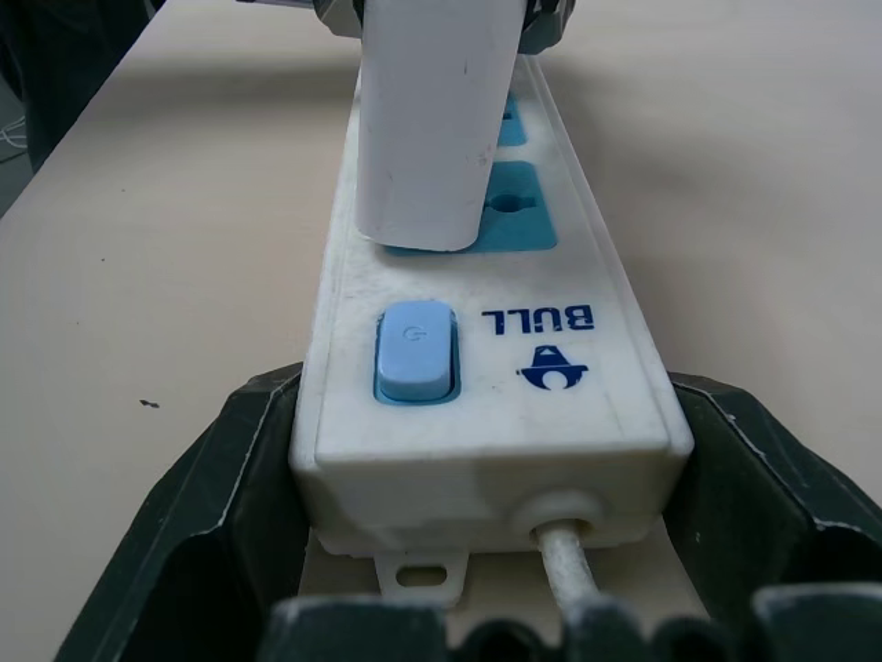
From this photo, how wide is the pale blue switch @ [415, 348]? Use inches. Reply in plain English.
Width-wise, the pale blue switch @ [415, 348] comes in at 0.4in.

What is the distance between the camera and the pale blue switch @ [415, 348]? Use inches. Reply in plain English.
Seen from the camera, the pale blue switch @ [415, 348] lies at a depth of 3.1in.

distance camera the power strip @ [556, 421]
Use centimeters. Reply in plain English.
The camera sees the power strip @ [556, 421] at a depth of 7.3cm.

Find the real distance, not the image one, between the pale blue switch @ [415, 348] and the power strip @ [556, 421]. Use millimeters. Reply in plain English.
Between the pale blue switch @ [415, 348] and the power strip @ [556, 421], the distance is 22mm.

